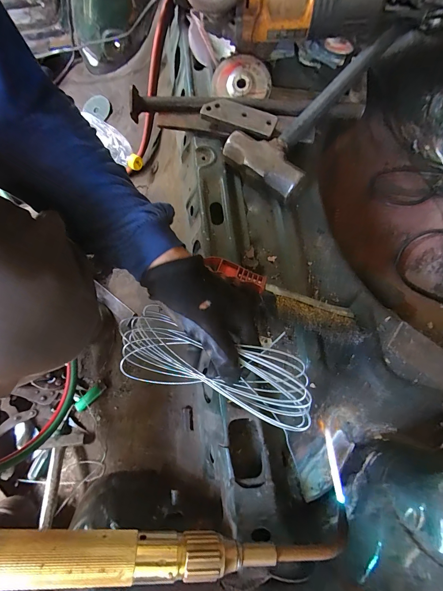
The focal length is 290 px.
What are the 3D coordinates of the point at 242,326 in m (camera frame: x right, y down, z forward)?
(0.021, 0.033, 0.305)

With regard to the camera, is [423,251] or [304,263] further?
[423,251]

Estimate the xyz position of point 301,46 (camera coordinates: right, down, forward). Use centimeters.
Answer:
(13.3, -42.4, 50.8)

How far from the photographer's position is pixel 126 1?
27.08 inches

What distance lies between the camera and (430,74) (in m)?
0.63

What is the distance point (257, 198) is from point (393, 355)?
29.4 cm

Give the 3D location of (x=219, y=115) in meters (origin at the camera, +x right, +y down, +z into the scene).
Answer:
(-0.005, -0.273, 0.443)

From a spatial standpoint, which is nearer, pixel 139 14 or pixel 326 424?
pixel 326 424

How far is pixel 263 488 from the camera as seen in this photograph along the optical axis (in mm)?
326

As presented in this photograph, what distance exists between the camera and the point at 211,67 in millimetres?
510

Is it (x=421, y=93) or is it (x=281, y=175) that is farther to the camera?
(x=421, y=93)

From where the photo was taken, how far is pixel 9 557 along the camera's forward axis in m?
0.16

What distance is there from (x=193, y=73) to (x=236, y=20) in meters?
0.11

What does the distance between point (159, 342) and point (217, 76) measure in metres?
0.45

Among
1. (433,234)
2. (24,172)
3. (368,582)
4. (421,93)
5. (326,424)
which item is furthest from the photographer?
(421,93)

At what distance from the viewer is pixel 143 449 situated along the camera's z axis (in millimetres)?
542

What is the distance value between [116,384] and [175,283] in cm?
43.2

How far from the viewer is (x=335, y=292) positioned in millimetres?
419

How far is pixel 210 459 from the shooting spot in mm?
410

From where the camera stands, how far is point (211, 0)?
0.41 m

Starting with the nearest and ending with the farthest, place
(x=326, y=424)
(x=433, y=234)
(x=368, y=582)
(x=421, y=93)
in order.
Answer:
(x=368, y=582), (x=326, y=424), (x=433, y=234), (x=421, y=93)

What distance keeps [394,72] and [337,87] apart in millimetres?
281

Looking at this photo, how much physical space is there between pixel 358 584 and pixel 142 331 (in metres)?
0.29
